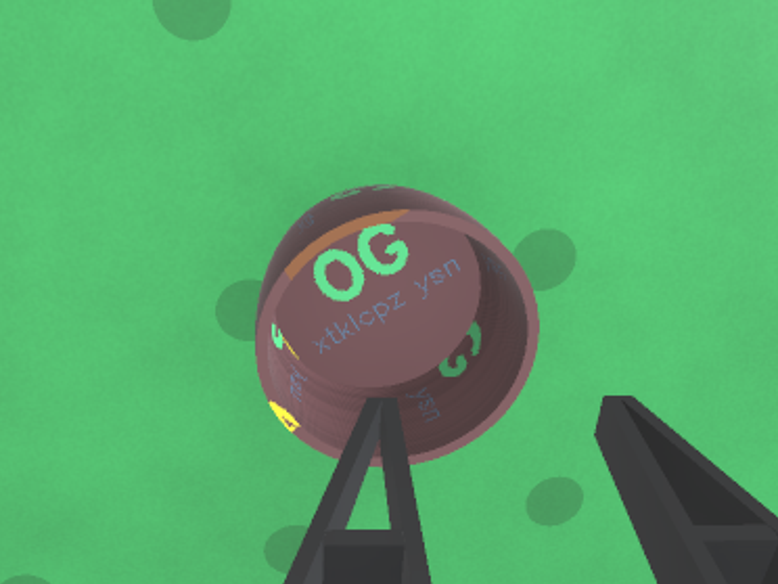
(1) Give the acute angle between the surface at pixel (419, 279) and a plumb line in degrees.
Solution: 90°.
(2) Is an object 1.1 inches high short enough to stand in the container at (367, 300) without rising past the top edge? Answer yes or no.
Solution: No.
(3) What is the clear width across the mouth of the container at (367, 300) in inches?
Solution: 1.5 inches.
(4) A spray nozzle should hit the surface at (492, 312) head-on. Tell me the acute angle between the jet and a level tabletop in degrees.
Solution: 9°.
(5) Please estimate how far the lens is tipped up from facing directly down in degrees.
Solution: 27°.
